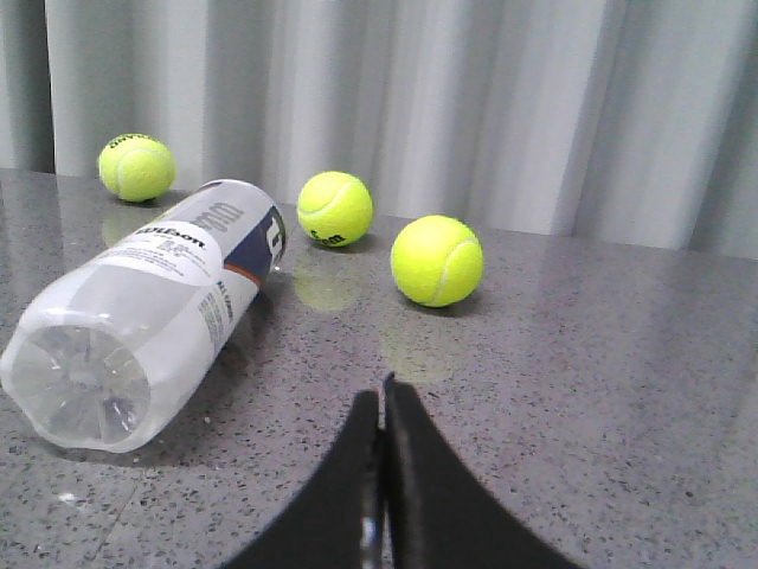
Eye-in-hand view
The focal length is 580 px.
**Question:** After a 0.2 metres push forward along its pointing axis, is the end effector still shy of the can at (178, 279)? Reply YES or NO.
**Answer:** NO

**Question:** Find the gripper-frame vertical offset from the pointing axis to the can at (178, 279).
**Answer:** down 0.024 metres

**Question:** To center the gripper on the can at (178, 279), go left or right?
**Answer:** left

